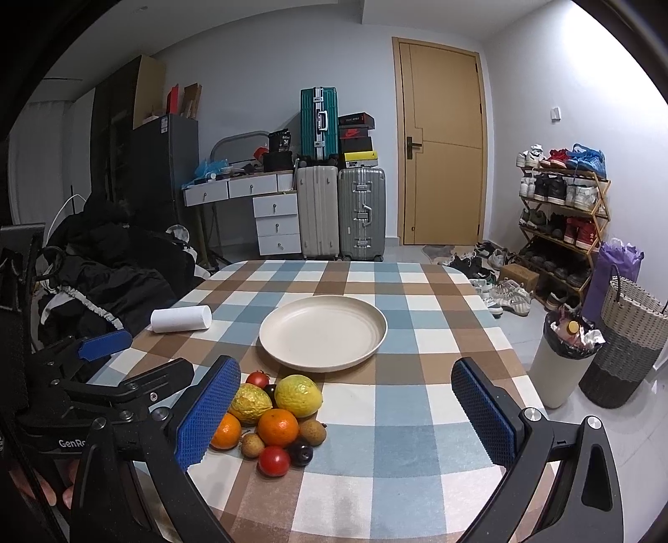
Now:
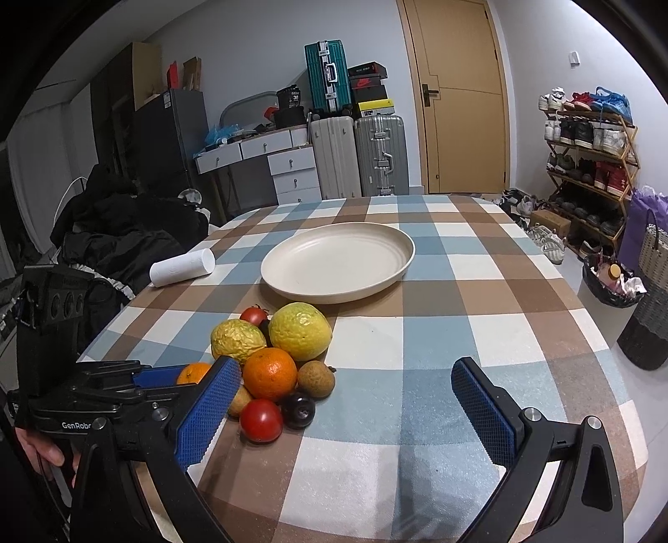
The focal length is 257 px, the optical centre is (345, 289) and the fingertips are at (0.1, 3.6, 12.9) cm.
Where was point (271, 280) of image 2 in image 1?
[268, 347]
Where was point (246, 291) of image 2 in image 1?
[245, 352]
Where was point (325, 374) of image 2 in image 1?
[320, 429]
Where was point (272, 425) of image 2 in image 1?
[284, 464]
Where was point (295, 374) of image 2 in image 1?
[298, 428]
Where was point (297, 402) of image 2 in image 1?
[301, 448]
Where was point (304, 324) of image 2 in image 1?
[304, 393]
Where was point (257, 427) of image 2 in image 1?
[272, 466]
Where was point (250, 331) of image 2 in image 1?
[261, 395]
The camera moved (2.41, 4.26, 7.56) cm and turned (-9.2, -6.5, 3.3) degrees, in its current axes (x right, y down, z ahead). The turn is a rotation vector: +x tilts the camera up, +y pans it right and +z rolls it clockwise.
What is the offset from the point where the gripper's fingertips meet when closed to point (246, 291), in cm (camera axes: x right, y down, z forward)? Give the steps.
Same point in image 1: (245, 352)
Lens distortion: too large to triangulate
Depth by eye ~ 33.9 cm
Right of the camera ~ -13.8 cm
Down from the camera ~ 0.3 cm
Offset = (right, down, depth) - fingertips = (-13.8, 0.3, 33.9) - (0.1, 3.6, 12.9) = (-13.9, -3.3, 21.0) cm
Between the fingers? no
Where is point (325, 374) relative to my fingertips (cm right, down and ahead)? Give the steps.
Same point in image 1: (320, 429)
Lens distortion: noticeable, but triangulation still works here
Corrected for the turn = (320, 429) rotated by (9.2, 6.5, -3.3) degrees = (356, 379)
Parallax in x = 356 - 325 = 31 px
Pixels from centre = 356 - 345 = 11 px
Depth = (focal length * move right - pixels from centre * move ahead) / parallax = (257 * 2.41 - 11 * 7.56) / 31 = (619.37 - 83.16) / 31 = 536.21 / 31 = 17.3 cm
Right of the camera ~ -1.4 cm
Down from the camera ~ 6.0 cm
Offset = (right, down, depth) - fingertips = (-1.4, 6.0, 17.3) - (0.1, 3.6, 12.9) = (-1.5, 2.4, 4.4) cm
Between the fingers? no
